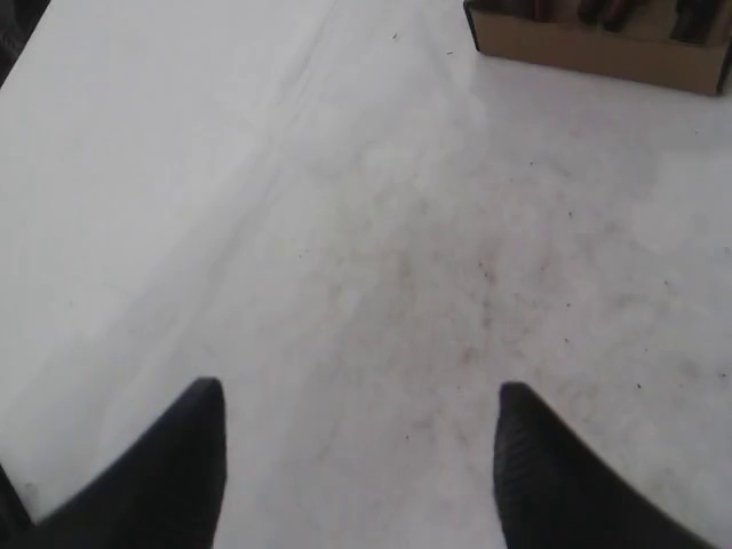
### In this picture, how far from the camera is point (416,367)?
Approx. 26.3 centimeters

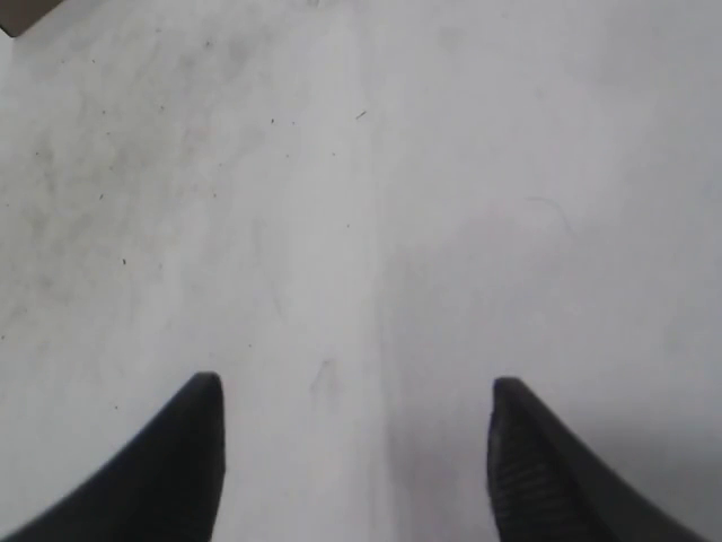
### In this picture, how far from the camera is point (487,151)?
Approx. 18.6 centimeters

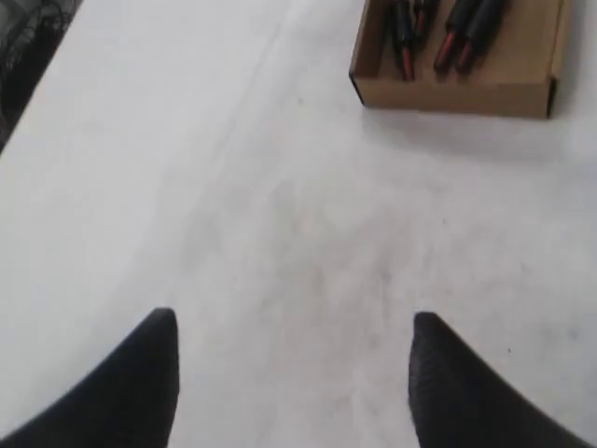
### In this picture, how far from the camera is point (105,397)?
Approx. 8.2 centimeters

